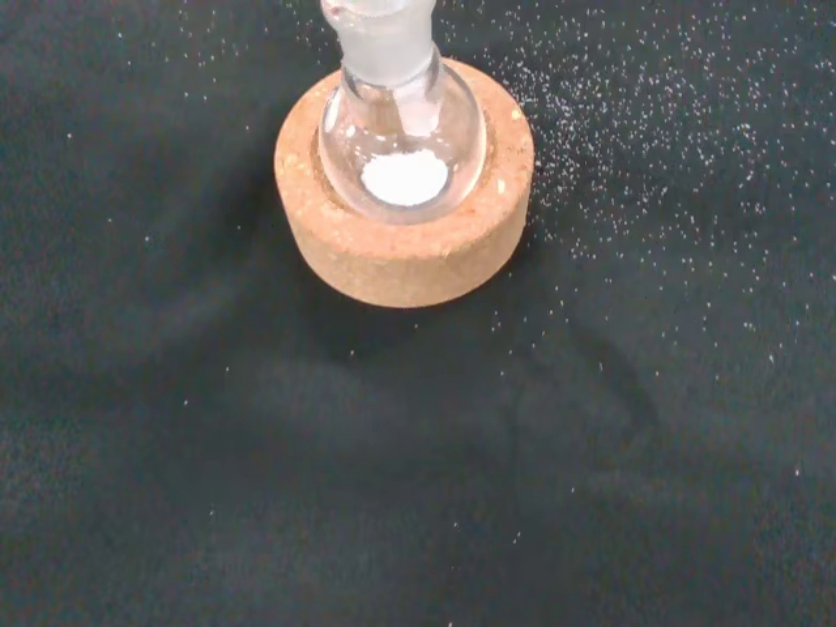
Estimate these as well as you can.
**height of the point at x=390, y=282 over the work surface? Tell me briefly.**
The point at x=390, y=282 is 0.016 meters above the work surface.

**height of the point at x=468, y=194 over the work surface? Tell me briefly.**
Measured up from the work surface, the point at x=468, y=194 is at 0.029 meters.

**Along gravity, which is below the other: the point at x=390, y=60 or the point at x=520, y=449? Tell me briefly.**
Of the point at x=390, y=60 and the point at x=520, y=449, the point at x=520, y=449 is lower.

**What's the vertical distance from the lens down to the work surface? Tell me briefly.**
The lens's height over the work surface is 0.220 meters.

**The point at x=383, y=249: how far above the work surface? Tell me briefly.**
Measured up from the work surface, the point at x=383, y=249 is at 0.029 meters.

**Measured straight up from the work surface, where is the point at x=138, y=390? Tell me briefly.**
The point at x=138, y=390 is 0.000 meters above the work surface.

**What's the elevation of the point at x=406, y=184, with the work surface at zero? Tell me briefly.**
The point at x=406, y=184 is 0.033 meters above the work surface.

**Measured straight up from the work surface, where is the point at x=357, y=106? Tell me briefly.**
Relative to the work surface, the height of the point at x=357, y=106 is 0.057 meters.

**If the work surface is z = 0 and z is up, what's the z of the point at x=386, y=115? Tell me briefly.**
The point at x=386, y=115 is 0.053 meters above the work surface.

